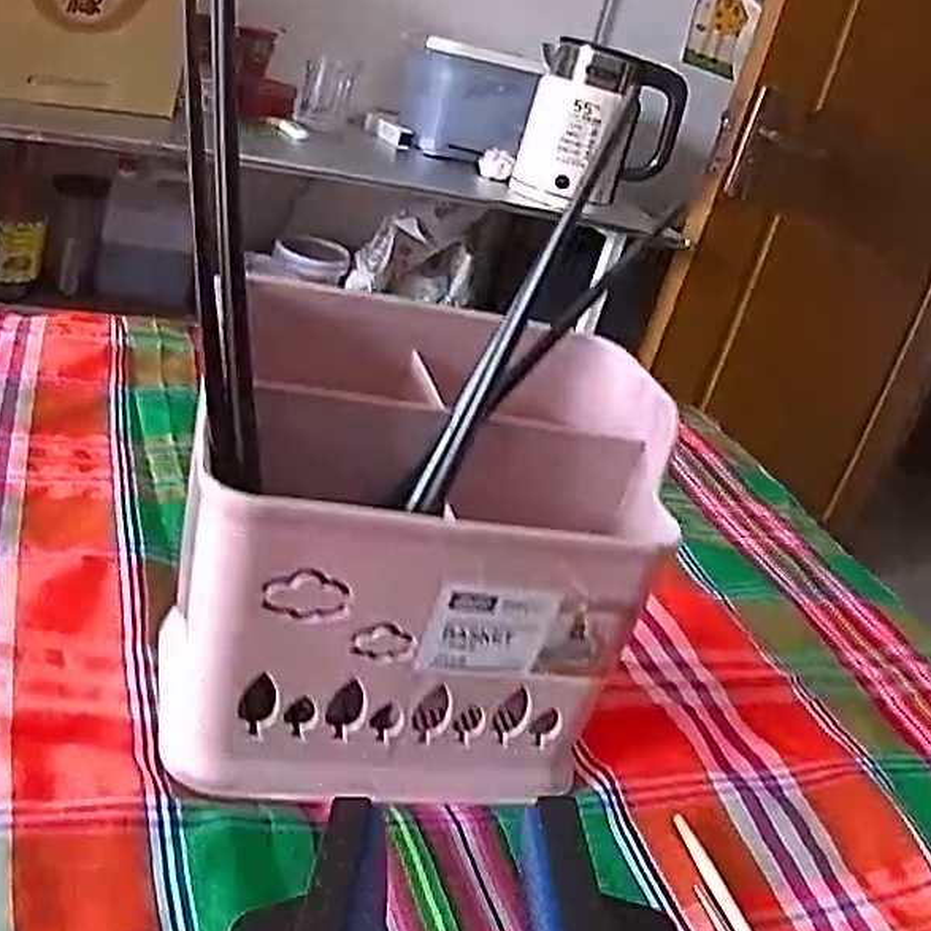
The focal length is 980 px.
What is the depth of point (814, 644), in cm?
48.8
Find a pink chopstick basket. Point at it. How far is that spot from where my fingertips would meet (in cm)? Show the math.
Where the fingertips would meet: at (461, 828), depth ≈ 13.1 cm
Pink chopstick basket: at (337, 649), depth ≈ 28.6 cm
Ahead = object depth − fingertip depth = 28.6 − 13.1 = 15.5 cm
Right of the fingertips ≈ -3.7 cm
Down from the fingertips ≈ -1.3 cm
Distance = √(ahead² + right² + down²) = √(15.5² + (-3.7)² + (-1.3)²) = 16.0 cm
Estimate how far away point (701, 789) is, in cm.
36.3
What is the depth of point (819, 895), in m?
0.333
